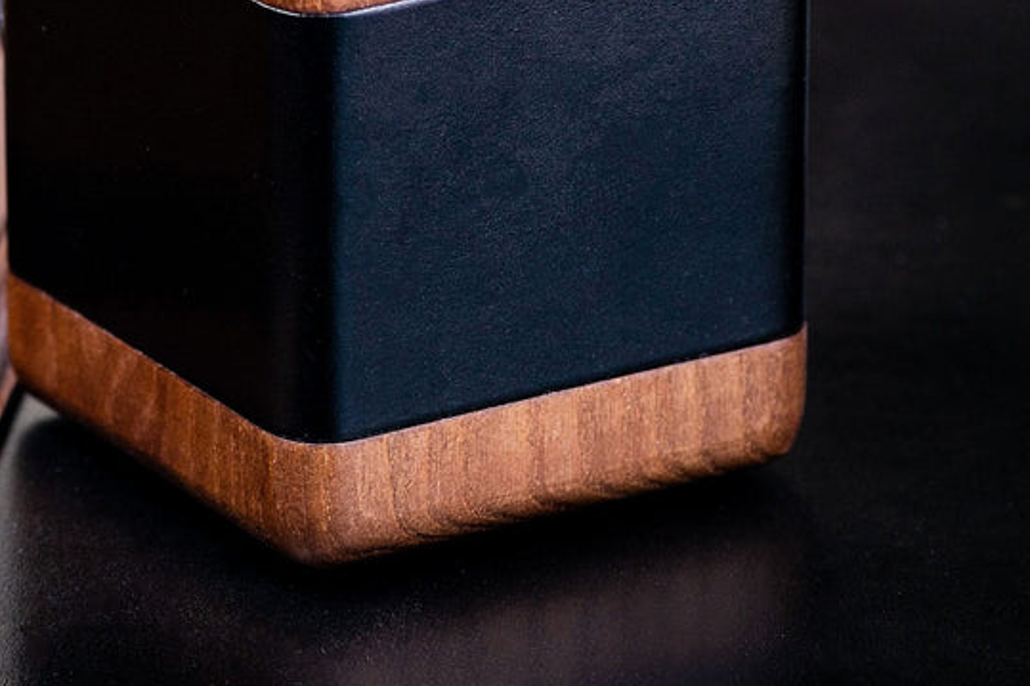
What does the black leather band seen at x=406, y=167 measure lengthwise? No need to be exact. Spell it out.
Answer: One hundred six millimetres
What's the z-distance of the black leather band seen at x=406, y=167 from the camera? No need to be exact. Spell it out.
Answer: Five hundred twenty-nine millimetres
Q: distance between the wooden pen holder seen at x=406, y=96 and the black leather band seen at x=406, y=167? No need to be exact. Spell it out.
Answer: Ten millimetres
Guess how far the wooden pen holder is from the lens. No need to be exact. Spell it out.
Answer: Five hundred twenty-six millimetres
